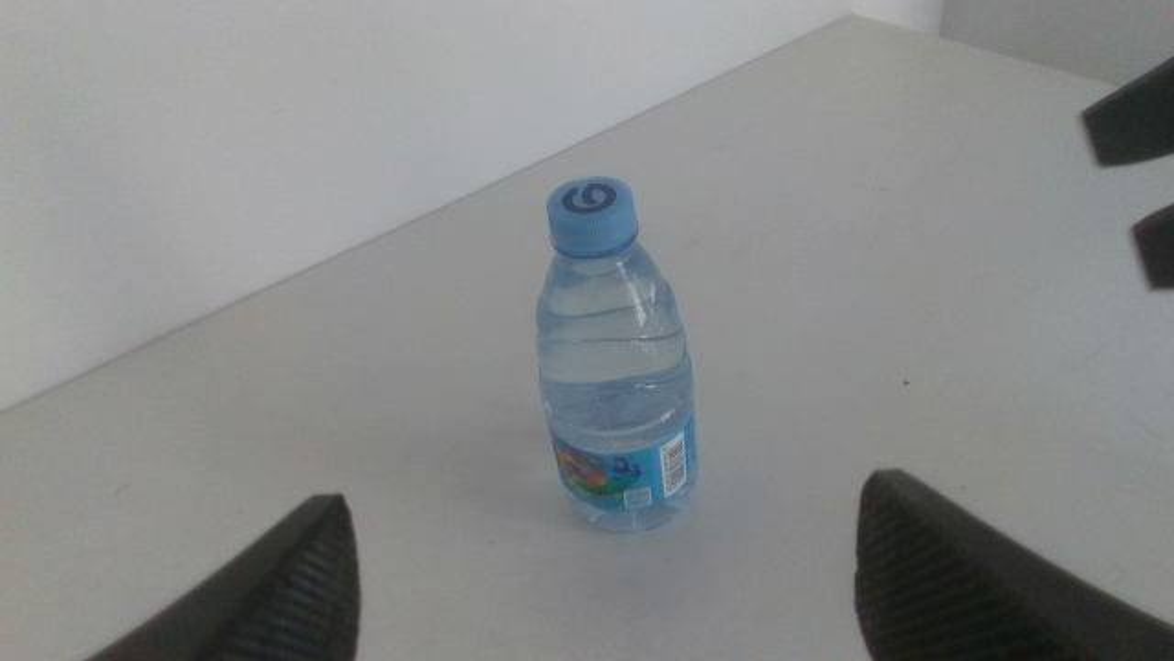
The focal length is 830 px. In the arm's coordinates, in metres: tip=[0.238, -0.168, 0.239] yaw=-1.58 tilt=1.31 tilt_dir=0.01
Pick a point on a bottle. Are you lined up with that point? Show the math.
Bottle: pixel (613, 351)
Spot straight below the gripper: below the image
Offset right in the image ≈ -0.004 m
Offset up in the image ≈ 0.175 m
Image right, in the arm's axes = (cos(yaw), sin(yaw)) = (cos(-1.58), sin(-1.58)) = (-0.009, -1.000)
Image up, in the arm's axes = (-sin(yaw), cos(yaw)) = (1.000, -0.009)
Move = offset right × image right + offset up × image up = -0.004 × (-0.009, -1.000) + 0.175 × (1.000, -0.009) = (0.175, 0.002) m
Target = tip + move = (0.238, -0.168) + (0.175, 0.002) = (0.413, -0.166) m
Length of the move = √(0.175² + 0.002²) = 0.175 m
Lined up (within 0.02 m)? 0.175 ≥ 0.02, so no
